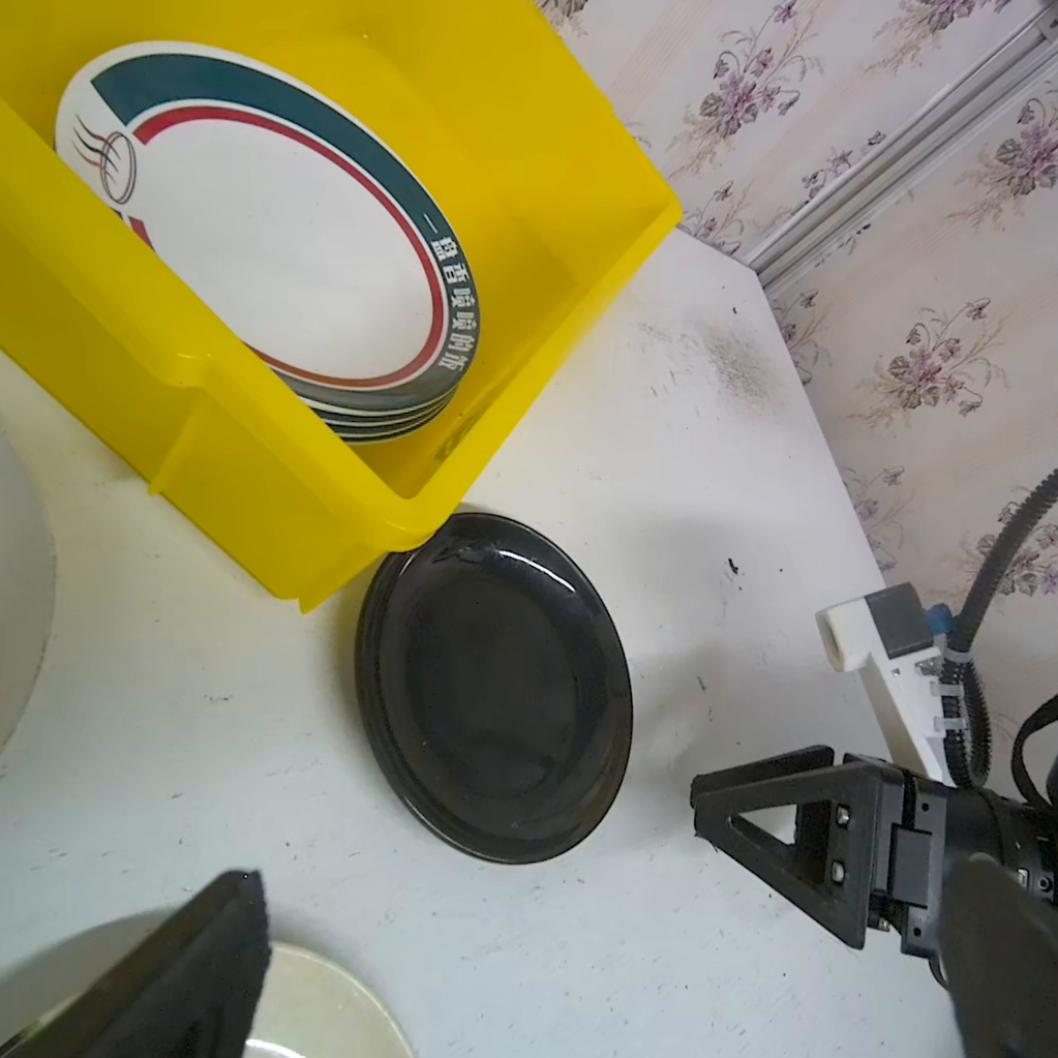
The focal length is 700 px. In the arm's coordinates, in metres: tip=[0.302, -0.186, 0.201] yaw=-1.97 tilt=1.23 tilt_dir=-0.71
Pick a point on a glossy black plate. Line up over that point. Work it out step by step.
Glossy black plate: at (489, 651)
Going straight down, the gripper lands at: (182, 1006)
Gap right in the picture ~ 0.088 m
Gap up in the picture ~ 0.135 m
Picture right, in the arm's axes = (cos(yaw), sin(yaw)) = (cos(-1.97), sin(-1.97)) = (-0.389, -0.921)
Picture up, in the arm's axes = (-sin(yaw), cos(yaw)) = (0.921, -0.389)
Move = gap right * picture right + gap up * picture up = 0.088 * (-0.389, -0.921) + 0.135 * (0.921, -0.389) = (0.090, -0.134) m
New position = tip + move = (0.302, -0.186) + (0.090, -0.134) = (0.392, -0.320) m
Distance to move = sqrt(0.090**2 + (-0.134)**2) = 0.161 m
Already lined up (within 0.02 m)? 0.161 >= 0.02, so no
